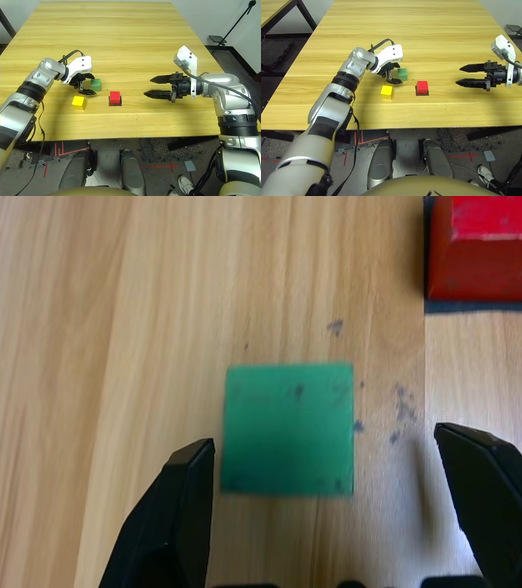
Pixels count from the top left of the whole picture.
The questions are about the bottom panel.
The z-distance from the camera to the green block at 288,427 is 15.1 centimeters.
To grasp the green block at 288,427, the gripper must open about 5.1 centimeters.
